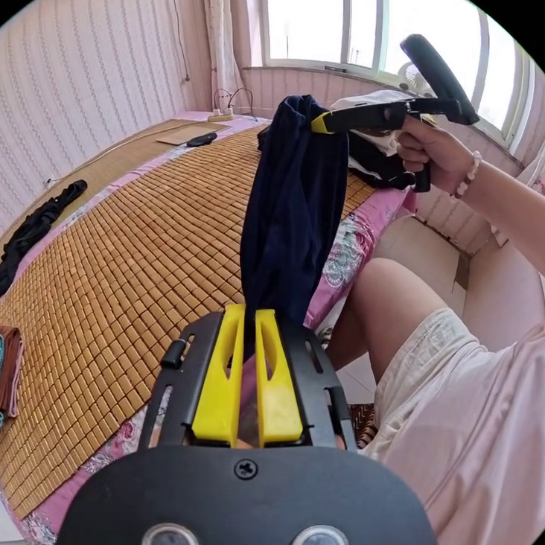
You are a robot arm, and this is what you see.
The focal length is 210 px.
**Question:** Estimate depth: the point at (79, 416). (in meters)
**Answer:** 0.285m

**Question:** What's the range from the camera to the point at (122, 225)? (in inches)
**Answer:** 27.3in

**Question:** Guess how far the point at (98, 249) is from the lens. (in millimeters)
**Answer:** 620mm

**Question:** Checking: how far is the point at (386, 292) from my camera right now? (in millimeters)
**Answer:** 470mm

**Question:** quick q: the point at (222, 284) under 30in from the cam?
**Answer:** yes

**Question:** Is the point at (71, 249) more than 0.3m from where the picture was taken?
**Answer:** yes

